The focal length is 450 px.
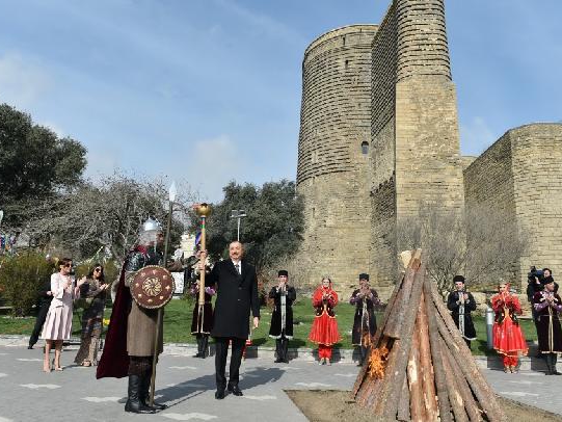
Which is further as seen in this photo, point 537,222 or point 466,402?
point 537,222

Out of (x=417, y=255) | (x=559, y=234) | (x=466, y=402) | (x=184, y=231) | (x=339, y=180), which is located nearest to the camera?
(x=466, y=402)

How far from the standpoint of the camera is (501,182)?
89.6 feet

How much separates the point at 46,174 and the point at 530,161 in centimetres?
3025

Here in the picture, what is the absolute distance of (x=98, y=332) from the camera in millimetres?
8655

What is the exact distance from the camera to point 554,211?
81.3 feet

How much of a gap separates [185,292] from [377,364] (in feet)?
71.3

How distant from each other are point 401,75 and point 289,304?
73.3 feet

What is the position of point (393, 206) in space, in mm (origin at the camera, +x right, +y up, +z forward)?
(7138, 297, 28755)

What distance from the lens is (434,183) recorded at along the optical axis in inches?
1061

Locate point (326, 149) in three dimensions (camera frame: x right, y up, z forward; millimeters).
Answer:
(3891, 5251, 38508)

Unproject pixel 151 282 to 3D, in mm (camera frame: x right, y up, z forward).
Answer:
(-1463, -802, 5140)

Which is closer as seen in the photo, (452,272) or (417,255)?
(417,255)

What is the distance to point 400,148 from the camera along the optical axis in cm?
2769

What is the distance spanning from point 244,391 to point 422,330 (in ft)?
8.61

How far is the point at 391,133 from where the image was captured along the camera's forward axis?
30361 millimetres

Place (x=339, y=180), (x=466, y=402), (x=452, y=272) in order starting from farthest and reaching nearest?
(x=339, y=180), (x=452, y=272), (x=466, y=402)

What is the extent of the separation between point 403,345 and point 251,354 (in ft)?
19.3

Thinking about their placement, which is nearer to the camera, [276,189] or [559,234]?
[559,234]

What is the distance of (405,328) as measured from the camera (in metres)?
5.31

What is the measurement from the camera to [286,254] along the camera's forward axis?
117 ft

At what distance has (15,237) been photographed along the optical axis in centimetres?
2600

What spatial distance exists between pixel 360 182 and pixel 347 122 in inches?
205
